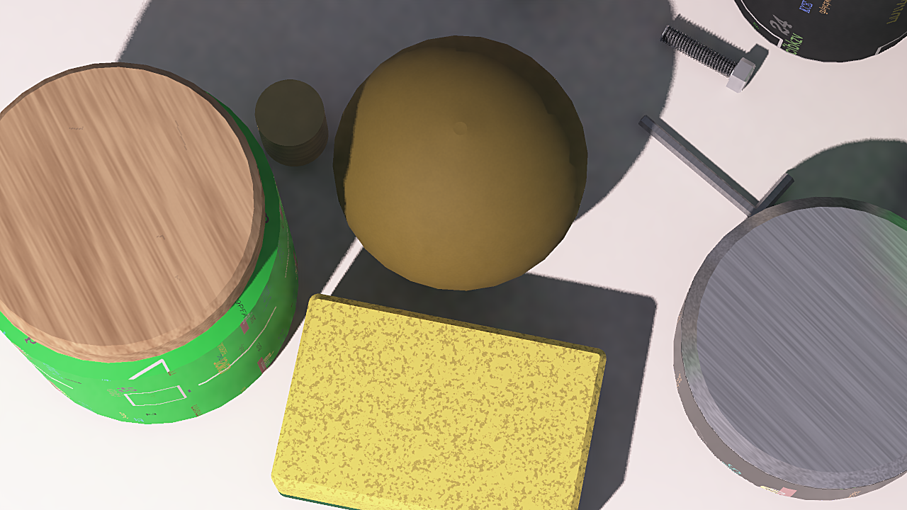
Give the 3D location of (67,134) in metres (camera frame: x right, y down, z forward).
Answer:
(-0.101, -0.032, 0.634)

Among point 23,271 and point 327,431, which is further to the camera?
point 327,431

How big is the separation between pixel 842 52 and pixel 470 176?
0.447 feet

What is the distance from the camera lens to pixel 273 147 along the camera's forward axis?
2.362 feet

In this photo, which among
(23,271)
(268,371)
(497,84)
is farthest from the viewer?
(268,371)

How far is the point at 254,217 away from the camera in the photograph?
24.78 inches

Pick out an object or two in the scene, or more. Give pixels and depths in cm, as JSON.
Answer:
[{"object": "hex key", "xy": [712, 176], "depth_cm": 73.1}, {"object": "ball", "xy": [460, 163], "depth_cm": 66.1}]

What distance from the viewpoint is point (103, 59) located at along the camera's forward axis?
0.744m

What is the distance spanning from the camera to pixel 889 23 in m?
0.708

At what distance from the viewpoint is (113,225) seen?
0.628 meters

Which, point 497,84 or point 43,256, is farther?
point 497,84

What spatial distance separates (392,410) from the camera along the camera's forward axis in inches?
27.14

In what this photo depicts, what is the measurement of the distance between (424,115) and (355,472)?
10.4 cm

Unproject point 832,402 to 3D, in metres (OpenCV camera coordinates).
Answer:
(0.107, 0.042, 0.684)

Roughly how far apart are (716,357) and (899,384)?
0.171 feet

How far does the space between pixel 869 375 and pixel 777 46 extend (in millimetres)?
113

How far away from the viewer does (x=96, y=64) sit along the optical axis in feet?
2.099

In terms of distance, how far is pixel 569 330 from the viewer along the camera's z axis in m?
0.724
